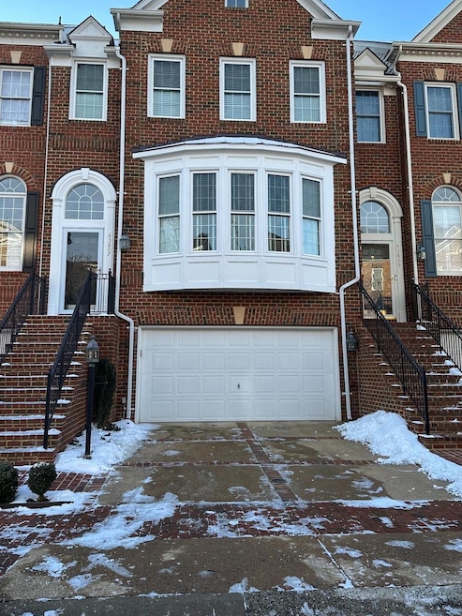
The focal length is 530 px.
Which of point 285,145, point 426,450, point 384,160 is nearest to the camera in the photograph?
point 426,450

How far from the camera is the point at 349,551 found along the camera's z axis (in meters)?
5.16

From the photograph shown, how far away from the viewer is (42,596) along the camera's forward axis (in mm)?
4275

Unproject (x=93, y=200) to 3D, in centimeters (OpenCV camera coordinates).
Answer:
(-350, -274, 1346)

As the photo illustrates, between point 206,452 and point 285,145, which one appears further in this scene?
point 285,145

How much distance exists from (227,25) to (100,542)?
12.5m

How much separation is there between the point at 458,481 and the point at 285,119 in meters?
9.34

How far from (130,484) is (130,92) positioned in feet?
31.4

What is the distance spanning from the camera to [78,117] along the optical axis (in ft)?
44.7

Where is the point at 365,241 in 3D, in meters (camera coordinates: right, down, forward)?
(3.76, -1.88, 14.90)

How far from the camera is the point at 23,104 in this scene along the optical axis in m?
14.0

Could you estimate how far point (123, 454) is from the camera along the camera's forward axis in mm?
9091

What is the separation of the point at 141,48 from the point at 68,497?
10.9m

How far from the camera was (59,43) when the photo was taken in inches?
539

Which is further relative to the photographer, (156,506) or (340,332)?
(340,332)

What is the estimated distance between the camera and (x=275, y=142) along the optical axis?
12.4 meters

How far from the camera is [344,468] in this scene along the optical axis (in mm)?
8384

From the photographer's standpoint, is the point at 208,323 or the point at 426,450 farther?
the point at 208,323

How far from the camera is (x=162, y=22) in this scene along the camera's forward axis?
43.3ft

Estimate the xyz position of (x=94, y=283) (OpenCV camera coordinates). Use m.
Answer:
(-3.30, -0.60, 12.92)

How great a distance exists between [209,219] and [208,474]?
623 centimetres

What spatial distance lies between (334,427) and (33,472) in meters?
6.88

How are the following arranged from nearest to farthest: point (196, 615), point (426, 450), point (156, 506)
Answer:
point (196, 615) < point (156, 506) < point (426, 450)
